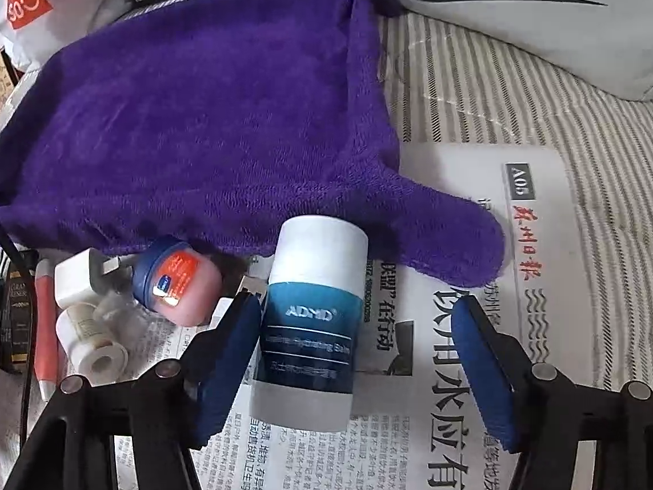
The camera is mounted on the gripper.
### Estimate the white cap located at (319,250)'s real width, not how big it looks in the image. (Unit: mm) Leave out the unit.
33

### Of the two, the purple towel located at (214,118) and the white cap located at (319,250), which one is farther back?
purple towel

